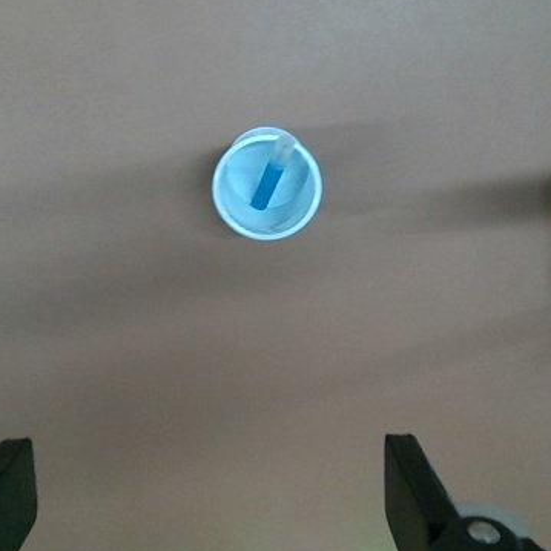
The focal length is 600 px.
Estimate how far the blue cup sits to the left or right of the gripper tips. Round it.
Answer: right by 6 centimeters
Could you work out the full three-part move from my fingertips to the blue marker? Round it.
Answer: right by 3 centimeters, up by 6 centimeters, forward by 41 centimeters
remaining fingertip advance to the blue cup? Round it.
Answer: 38 centimeters
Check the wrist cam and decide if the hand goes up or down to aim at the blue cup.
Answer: up
